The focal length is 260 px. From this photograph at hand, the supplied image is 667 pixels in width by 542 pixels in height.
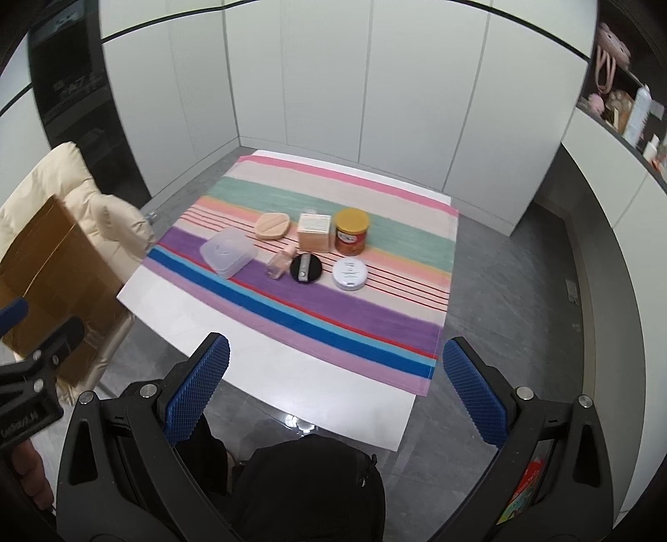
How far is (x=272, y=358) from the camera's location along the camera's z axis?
13.15 inches

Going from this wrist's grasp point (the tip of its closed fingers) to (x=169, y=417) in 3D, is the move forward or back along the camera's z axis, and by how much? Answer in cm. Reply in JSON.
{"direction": "back", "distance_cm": 7.5}

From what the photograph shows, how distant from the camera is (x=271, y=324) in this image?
0.365m

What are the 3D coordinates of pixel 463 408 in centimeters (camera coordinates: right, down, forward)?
(43.2, 48.8, 67.8)

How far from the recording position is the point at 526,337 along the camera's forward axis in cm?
81.3

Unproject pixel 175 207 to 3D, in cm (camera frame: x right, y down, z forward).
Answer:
(-89.3, -31.3, 122.5)

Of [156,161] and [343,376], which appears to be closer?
[343,376]

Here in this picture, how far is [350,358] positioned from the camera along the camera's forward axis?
0.338m

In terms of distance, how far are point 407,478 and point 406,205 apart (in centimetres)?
78.0

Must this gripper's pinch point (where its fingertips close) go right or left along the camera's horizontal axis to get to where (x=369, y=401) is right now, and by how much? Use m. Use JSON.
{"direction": "right", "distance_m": 0.046}

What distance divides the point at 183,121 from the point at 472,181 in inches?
62.05

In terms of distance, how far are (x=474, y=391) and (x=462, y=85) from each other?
3.737 ft

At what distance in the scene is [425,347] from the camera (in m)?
0.347

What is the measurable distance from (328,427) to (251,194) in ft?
1.604

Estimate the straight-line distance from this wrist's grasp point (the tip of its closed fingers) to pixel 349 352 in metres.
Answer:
0.233

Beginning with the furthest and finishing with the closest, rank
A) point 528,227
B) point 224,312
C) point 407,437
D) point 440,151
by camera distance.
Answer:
1. point 528,227
2. point 440,151
3. point 407,437
4. point 224,312

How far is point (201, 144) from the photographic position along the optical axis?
1.321 metres

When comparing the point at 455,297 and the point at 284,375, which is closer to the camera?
the point at 284,375

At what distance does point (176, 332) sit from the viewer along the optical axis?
34.5cm

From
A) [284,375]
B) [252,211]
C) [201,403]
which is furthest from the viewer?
[252,211]

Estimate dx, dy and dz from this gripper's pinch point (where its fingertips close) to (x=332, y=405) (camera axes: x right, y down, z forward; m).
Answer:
(-0.004, 0.149, 0.169)

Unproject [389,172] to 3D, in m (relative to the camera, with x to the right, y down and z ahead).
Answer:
(0.290, -0.478, 1.284)

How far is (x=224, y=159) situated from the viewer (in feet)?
4.965

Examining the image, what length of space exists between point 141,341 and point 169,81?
126.8 cm

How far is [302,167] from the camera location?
2.028ft

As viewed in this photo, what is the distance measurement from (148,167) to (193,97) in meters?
0.475

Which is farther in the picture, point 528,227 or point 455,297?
point 528,227
